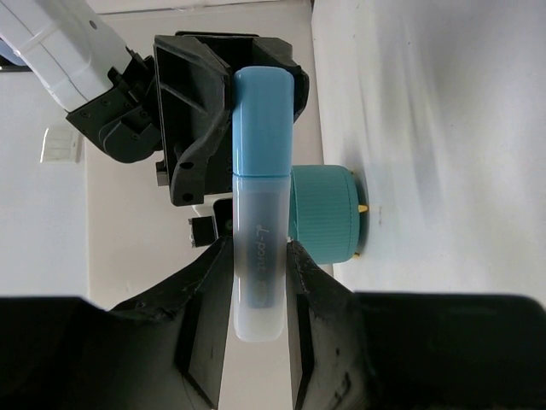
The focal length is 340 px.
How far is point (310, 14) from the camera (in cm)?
82.6
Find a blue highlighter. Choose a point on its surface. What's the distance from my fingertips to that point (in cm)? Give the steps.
Where the fingertips would meet: at (259, 245), depth ~ 14.9 cm
Blue highlighter: at (264, 89), depth ~ 12.8 cm
Ahead = object depth - fingertip depth = 12.8 - 14.9 = -2.1 cm
Right of the fingertips ~ 0.3 cm
Down from the fingertips ~ -6.2 cm
Total distance = sqrt(ahead**2 + right**2 + down**2) = sqrt((-2.1)**2 + 0.3**2 + (-6.2)**2) = 6.6 cm
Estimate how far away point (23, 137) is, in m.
0.79
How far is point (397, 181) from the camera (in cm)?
34.0
